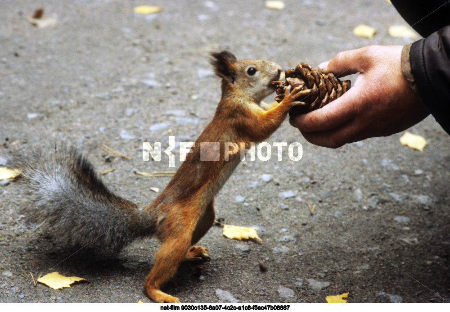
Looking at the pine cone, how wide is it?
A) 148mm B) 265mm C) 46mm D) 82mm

C

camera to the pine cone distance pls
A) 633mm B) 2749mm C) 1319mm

A

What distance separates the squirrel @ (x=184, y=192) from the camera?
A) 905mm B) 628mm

B

